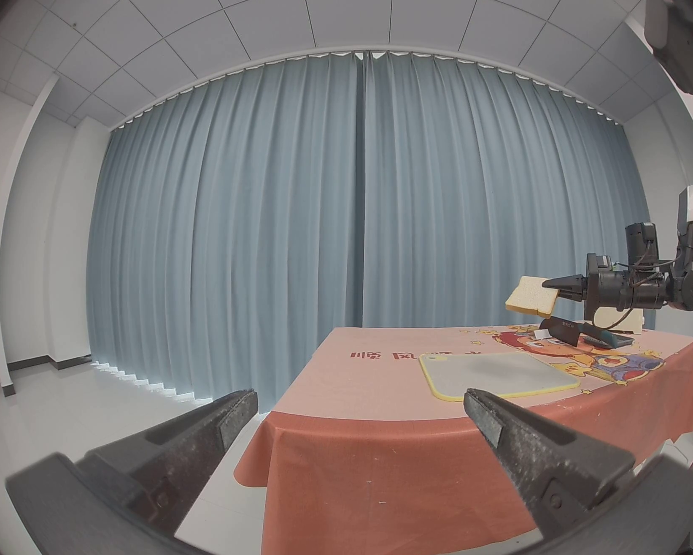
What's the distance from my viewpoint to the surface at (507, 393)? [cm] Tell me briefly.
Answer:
24 cm.
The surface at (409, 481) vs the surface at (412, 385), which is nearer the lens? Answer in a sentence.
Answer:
I'd say the surface at (409, 481).
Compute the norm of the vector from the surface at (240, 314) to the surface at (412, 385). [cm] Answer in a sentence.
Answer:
It's about 132 cm.
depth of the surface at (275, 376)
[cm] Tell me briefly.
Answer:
Maybe 133 cm.
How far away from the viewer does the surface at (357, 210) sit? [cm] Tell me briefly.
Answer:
Estimated at 130 cm.
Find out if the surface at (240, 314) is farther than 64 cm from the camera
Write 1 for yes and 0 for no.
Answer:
1
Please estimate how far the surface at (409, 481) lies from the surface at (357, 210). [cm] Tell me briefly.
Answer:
129 cm or so.
